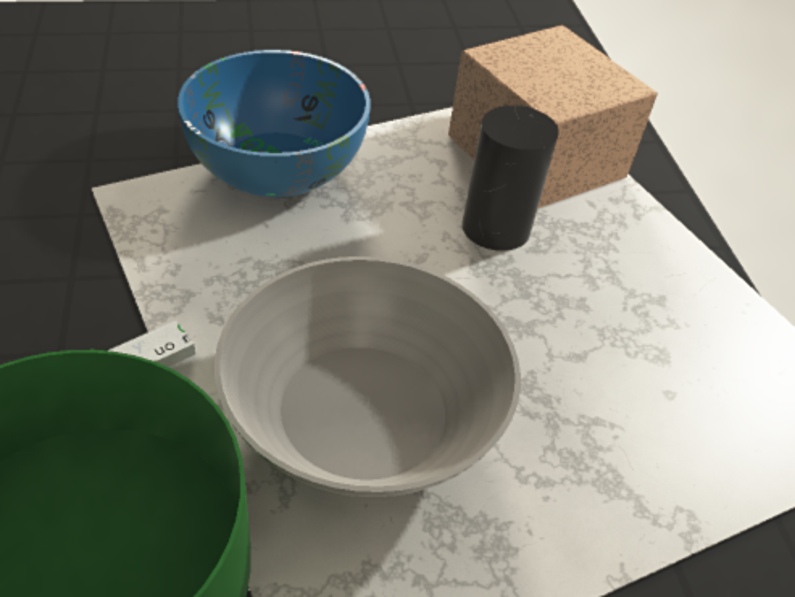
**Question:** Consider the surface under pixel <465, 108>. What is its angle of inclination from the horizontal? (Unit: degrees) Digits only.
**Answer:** 90

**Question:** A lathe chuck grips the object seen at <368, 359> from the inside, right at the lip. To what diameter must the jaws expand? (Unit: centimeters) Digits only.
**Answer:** 11.0

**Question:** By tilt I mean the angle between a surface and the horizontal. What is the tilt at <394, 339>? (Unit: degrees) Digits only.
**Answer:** 45

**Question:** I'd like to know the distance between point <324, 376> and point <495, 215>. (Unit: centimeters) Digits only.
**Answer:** 11.8

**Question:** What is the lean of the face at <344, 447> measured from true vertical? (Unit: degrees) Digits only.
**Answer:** 90

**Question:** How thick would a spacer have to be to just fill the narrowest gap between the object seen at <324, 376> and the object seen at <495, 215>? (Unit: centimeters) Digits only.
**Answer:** 6.3

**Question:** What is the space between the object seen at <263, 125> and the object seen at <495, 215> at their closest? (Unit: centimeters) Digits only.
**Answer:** 5.6

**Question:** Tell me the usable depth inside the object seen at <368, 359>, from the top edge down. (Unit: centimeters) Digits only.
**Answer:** 3.1

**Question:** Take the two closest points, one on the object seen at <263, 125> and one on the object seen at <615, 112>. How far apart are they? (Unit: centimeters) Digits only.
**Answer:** 5.4

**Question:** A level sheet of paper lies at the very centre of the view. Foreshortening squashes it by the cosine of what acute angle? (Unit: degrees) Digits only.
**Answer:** 45

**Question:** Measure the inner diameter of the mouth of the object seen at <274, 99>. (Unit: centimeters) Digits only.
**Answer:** 9.1

